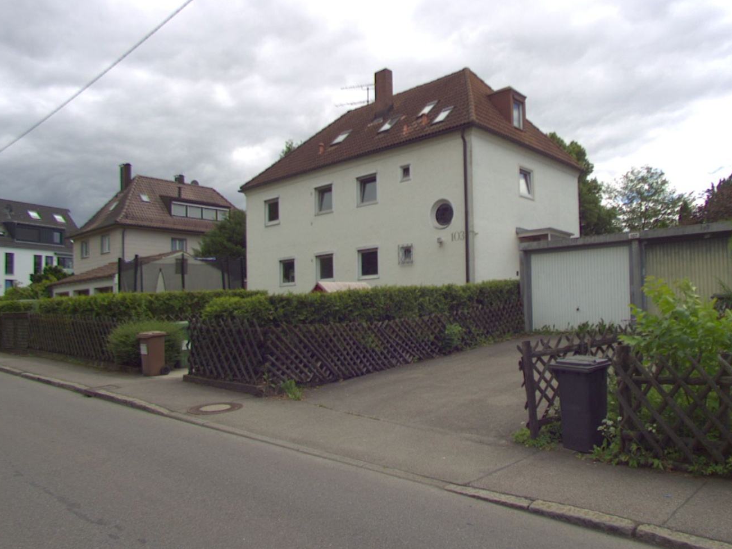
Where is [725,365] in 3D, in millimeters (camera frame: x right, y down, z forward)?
(3138, 769, 4695)

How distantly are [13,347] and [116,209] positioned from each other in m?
24.0

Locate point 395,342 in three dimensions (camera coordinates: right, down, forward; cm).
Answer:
(62, 135, 1140)

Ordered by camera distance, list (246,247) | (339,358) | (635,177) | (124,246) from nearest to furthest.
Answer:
(339,358) → (246,247) → (124,246) → (635,177)

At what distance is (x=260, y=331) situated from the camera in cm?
937

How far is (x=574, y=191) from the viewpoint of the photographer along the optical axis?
2428 cm

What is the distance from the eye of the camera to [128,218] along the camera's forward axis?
39.0 meters

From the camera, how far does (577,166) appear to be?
2445 cm

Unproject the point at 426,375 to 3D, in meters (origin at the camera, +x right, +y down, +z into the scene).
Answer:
(1.08, 1.76, 9.97)

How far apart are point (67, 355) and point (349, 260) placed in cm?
1049

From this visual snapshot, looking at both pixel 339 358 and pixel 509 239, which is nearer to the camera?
pixel 339 358

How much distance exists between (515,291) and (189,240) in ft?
103

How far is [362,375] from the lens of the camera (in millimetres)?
10534

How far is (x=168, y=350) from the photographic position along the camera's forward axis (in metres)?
12.8

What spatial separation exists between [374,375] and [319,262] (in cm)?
1393

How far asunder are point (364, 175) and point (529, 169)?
6.40 m

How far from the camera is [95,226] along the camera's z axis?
136ft

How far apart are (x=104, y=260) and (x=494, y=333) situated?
33.5 meters

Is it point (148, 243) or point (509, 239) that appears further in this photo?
point (148, 243)

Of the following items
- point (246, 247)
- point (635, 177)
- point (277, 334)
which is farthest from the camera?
point (635, 177)

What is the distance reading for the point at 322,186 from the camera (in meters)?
23.8

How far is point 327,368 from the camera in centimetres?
1005

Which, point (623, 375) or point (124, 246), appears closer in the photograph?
point (623, 375)
